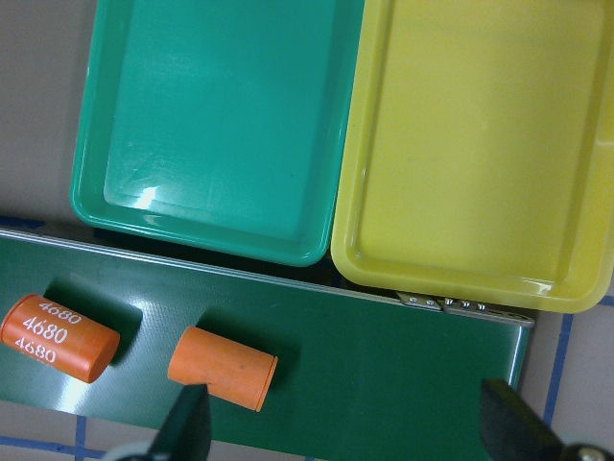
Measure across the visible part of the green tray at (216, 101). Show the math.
True size ≈ 24.5 cm
Edges: (84, 97), (343, 135)
Size in the image = √((343 − 84)² + (135 − 97)²) = 262 px
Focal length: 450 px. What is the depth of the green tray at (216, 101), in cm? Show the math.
Distance from the camera = focal length × true size / size in the image = 450 × 24.5 / 262 = 42.1 cm
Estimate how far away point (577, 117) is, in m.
0.43
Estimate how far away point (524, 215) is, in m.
0.44
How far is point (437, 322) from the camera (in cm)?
38.1
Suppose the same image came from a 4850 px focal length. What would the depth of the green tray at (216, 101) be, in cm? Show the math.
Distance from the camera = focal length × true size / size in the image = 4850 × 24.5 / 262 = 453.5 cm
